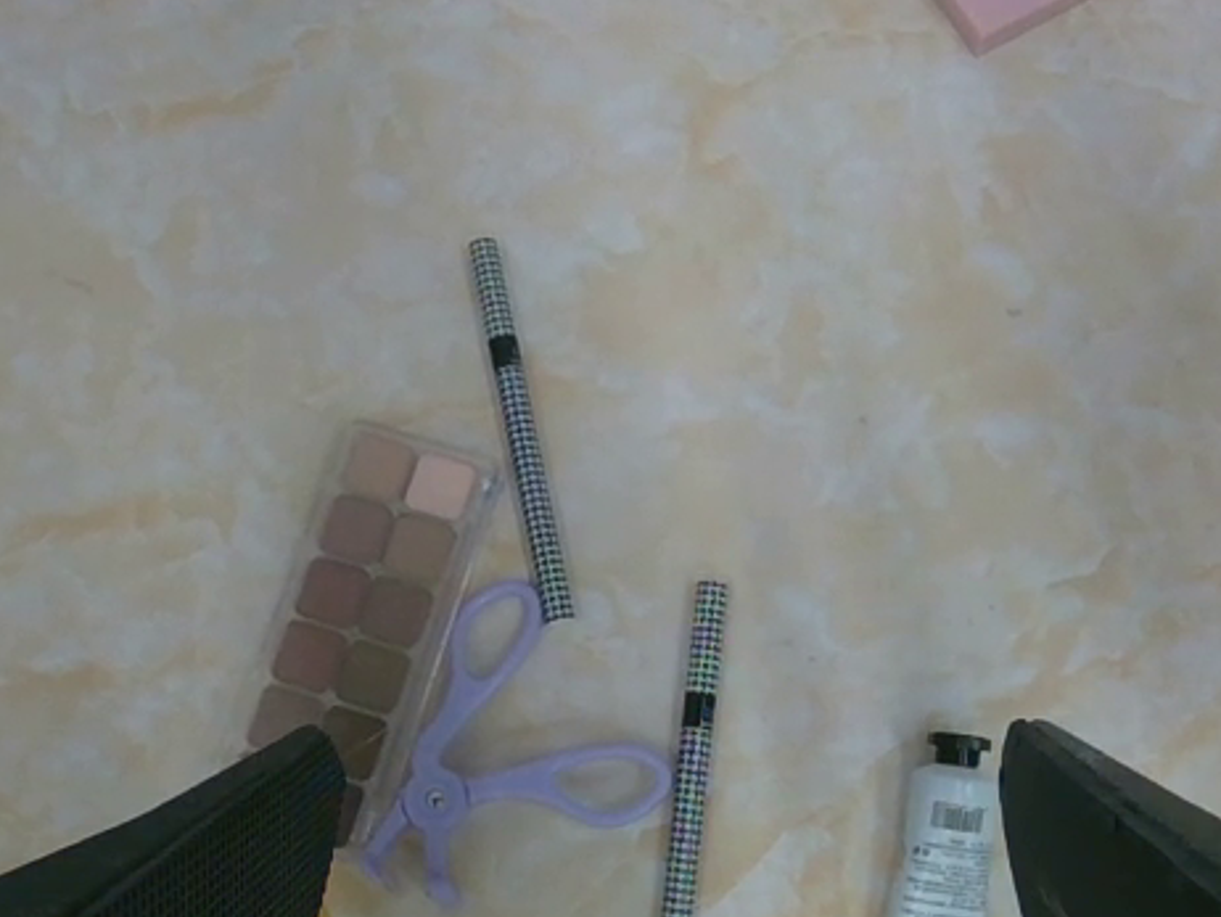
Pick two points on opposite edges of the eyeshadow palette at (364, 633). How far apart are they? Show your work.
Physical size ~ 5.1 cm
Endpoints: (285, 608), (438, 658)
Apparent size = sqrt((438 - 285)**2 + (658 - 608)**2) = 161 px
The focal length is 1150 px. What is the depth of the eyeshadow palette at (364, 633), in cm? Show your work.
Depth = focal length * physical size / apparent size = 1150 * 5.1 / 161 = 36.4 cm
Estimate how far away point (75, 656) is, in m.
0.353
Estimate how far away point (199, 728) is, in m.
0.349
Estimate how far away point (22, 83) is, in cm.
39.0
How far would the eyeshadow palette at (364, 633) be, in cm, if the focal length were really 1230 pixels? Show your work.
Depth = focal length * physical size / apparent size = 1230 * 5.1 / 161 = 39.0 cm
